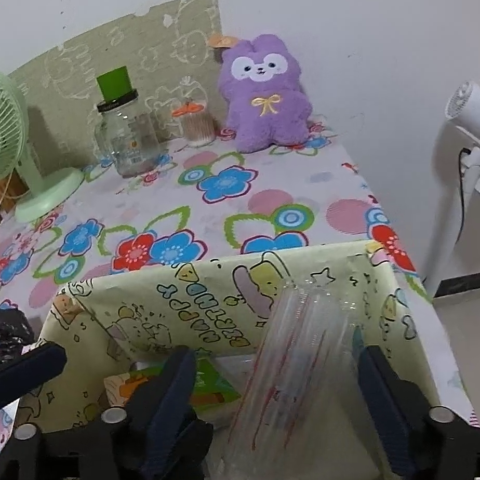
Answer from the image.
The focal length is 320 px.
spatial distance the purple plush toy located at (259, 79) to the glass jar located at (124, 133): 0.230 metres
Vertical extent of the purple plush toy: 0.156 metres
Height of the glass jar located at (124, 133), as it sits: 0.124 metres
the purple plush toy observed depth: 0.433 metres
